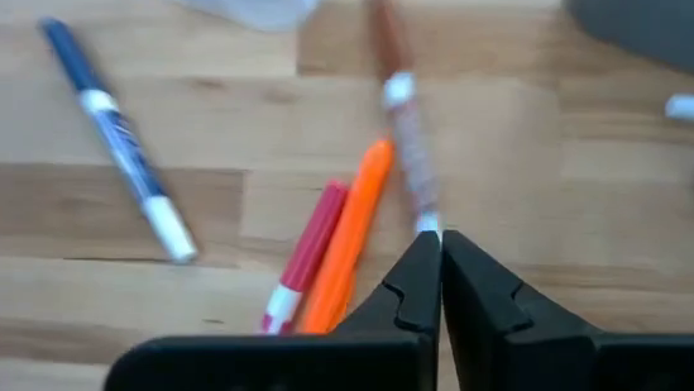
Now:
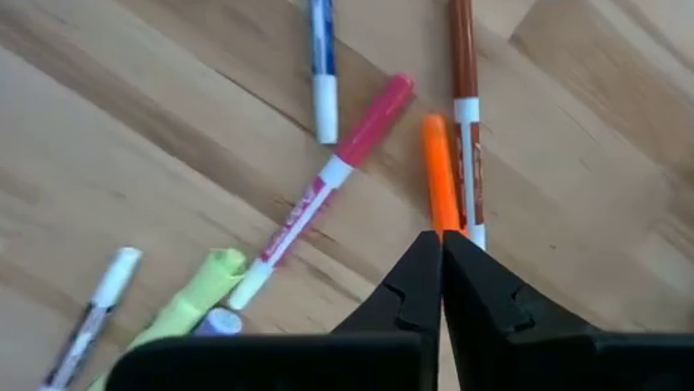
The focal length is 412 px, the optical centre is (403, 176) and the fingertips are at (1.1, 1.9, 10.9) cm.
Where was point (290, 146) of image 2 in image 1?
[154, 284]
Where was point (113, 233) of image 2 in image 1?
out of view
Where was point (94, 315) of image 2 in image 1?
out of view
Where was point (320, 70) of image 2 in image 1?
[142, 198]
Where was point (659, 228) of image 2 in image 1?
[569, 131]
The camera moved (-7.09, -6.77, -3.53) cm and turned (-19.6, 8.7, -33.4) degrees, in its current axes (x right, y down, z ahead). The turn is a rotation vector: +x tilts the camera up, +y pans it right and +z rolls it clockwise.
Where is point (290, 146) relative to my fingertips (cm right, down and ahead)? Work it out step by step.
In image 1: (154, 284)
Lens distortion: small
With the camera's turn undone = (154, 284) rotated by (19.6, -8.7, 33.4) degrees = (73, -45)
Parallax in x = 73 − 290 = -217 px
Pixels from centre = 73 − 403 = -330 px
Depth = (focal length × move right − pixels from centre × move ahead) ÷ parallax = (412 × (-7.09) − (-330) × (-3.53)) ÷ (-217) = (-2921.08 − 1164.9) ÷ (-217) = -4085.98 ÷ (-217) = 18.8 cm
Right of the camera = (x − centre x) × depth ÷ focal length = (290 − 403) × 18.8 ÷ 412 = -5.2 cm
Down from the camera = (y − centre y) × depth ÷ focal length = (146 − 176) × 18.8 ÷ 412 = -1.4 cm
Offset = (right, down, depth) − fingertips = (-5.2, -1.4, 18.8) − (1.1, 1.9, 10.9) = (-6.3, -3.3, 7.9) cm
Between the fingers? no
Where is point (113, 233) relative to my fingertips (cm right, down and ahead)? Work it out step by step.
In image 1: out of view, so can't triangulate
Depth by eye ≈ 19.1 cm
Right of the camera ≈ -13.6 cm
Down from the camera ≈ 2.7 cm
Offset = (right, down, depth) − fingertips = (-13.6, 2.7, 19.1) − (1.1, 1.9, 10.9) = (-14.7, 0.8, 8.2) cm
Between the fingers? no
